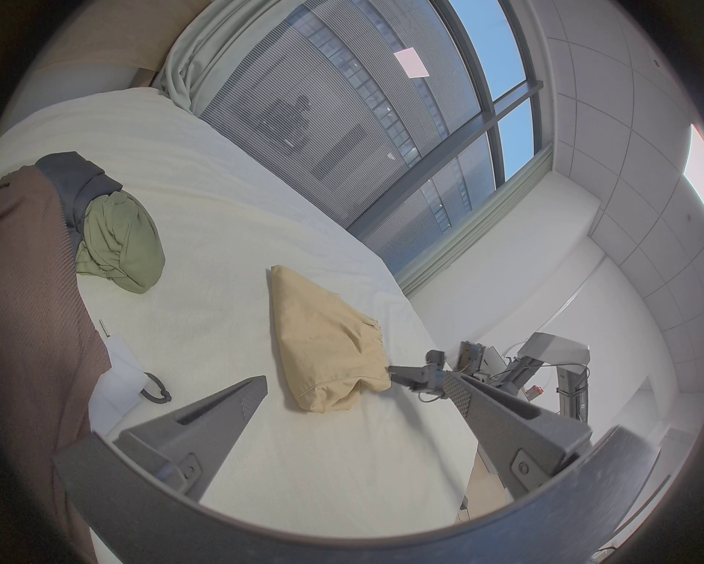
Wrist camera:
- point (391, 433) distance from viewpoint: 0.298 m
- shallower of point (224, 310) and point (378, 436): Point (224, 310)
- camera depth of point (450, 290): 2.071 m
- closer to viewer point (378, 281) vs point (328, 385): Point (328, 385)
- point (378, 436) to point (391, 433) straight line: 0.044 m
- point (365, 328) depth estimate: 0.383 m
